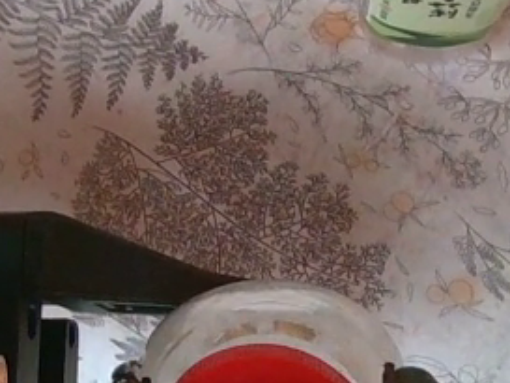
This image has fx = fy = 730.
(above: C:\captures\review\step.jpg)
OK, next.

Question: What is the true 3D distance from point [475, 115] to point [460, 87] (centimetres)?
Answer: 1.5

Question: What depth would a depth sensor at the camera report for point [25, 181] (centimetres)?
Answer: 35.3

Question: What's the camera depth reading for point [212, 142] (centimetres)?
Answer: 35.0

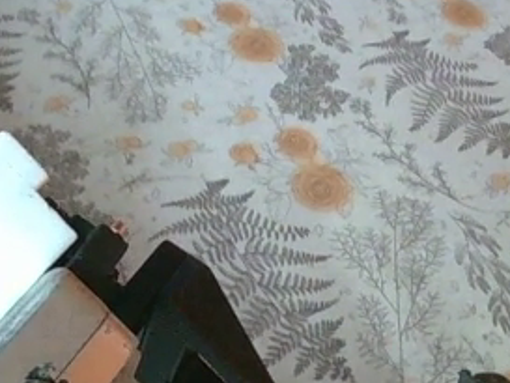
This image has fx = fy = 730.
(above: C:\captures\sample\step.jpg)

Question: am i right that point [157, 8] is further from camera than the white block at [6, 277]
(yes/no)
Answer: Yes

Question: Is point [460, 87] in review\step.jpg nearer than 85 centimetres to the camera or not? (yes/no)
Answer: Yes

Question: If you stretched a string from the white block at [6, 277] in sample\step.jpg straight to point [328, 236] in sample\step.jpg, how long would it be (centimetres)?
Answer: 32.7

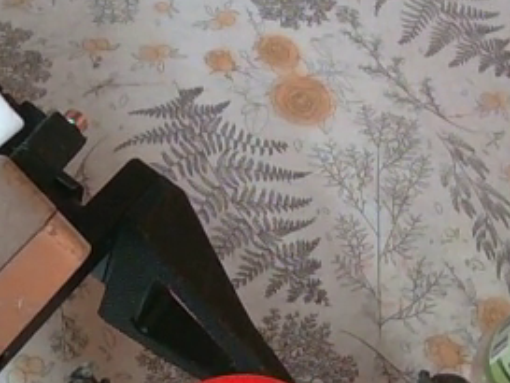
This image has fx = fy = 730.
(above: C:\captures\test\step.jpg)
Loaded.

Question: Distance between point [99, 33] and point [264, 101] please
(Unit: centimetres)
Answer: 11.4

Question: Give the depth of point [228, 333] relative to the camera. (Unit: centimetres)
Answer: 19.2

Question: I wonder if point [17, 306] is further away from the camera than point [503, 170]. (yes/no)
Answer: No

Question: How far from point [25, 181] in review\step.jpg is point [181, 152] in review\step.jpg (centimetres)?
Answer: 7.8

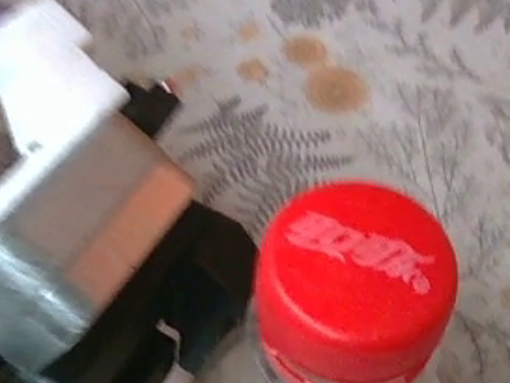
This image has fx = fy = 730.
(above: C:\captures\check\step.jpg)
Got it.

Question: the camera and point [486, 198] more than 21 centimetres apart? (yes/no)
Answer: Yes

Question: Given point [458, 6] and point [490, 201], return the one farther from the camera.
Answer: point [458, 6]

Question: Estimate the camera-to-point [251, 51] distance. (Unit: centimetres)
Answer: 49.1

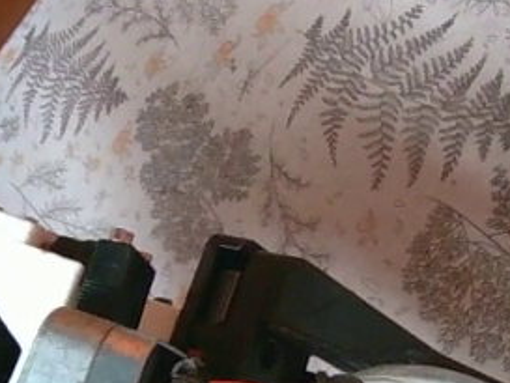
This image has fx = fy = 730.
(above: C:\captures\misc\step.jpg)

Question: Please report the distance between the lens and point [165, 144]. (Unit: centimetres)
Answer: 47.9

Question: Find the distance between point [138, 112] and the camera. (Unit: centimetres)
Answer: 50.3

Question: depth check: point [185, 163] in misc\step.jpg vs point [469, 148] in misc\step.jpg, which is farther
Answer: point [185, 163] in misc\step.jpg

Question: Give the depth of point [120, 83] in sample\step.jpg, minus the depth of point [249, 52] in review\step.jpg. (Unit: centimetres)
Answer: 17.1

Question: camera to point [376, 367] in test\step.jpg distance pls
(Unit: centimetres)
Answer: 36.7

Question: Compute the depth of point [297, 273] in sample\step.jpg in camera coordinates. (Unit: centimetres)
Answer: 44.3

